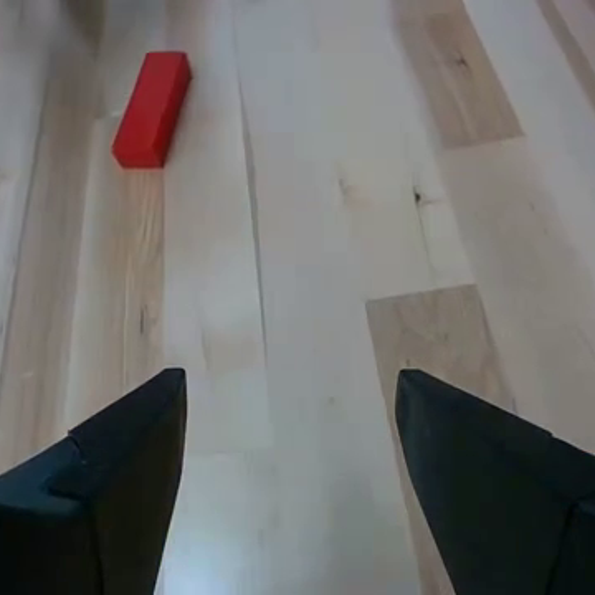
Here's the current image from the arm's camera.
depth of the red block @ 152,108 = 11.2 in
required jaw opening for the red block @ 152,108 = 1.1 in
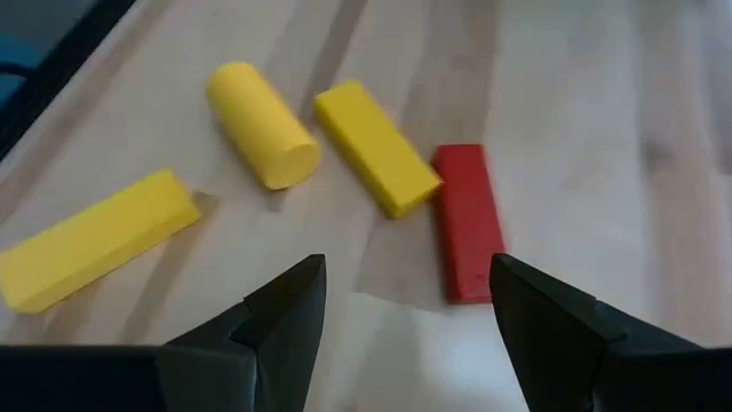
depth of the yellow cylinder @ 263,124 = 6.6 in
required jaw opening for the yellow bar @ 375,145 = 1.2 in
